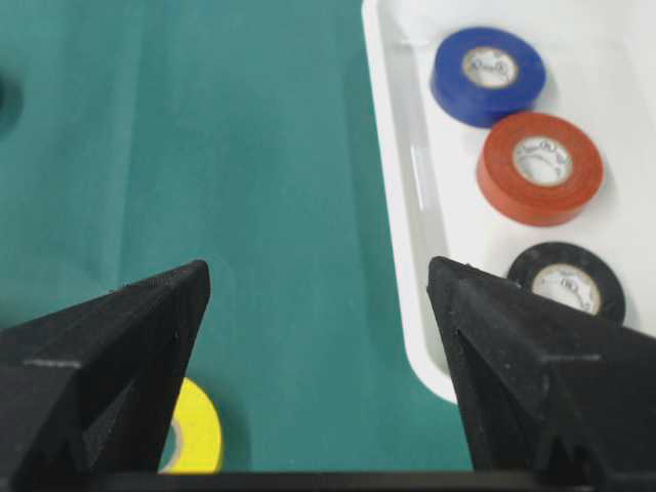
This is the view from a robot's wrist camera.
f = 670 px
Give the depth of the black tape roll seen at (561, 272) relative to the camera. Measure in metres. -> 0.370
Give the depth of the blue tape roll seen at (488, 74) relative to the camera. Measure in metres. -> 0.439
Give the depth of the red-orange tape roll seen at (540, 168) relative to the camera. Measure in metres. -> 0.411
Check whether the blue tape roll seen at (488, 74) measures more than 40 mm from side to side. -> Yes
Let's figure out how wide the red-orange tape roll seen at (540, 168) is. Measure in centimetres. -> 7.0
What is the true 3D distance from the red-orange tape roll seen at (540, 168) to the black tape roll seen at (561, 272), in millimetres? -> 75
